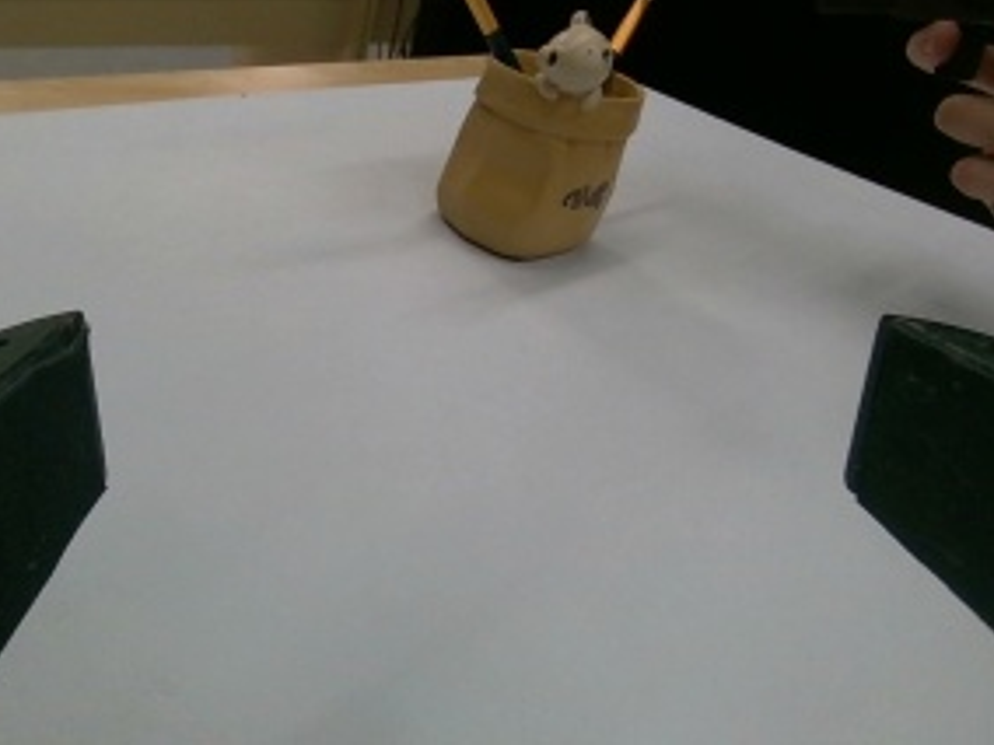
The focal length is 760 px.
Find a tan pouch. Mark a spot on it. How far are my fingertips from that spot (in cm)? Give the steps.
Where the fingertips would meet: at (462, 339), depth: about 11.2 cm
Tan pouch: at (537, 148), depth: about 32.1 cm
Ahead = object depth - fingertip depth = 32.1 - 11.2 = 20.9 cm
Right of the fingertips: about 5.0 cm
Down from the fingertips: about -7.7 cm
Straight-line distance = sqrt(ahead^2 + right^2 + down^2) = sqrt(20.9^2 + 5.0^2 + (-7.7)^2) = 22.8 cm
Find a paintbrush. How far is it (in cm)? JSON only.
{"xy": [481, 12], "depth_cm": 31.5}
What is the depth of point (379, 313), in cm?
28.9
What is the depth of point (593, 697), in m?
0.173
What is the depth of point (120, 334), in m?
0.246
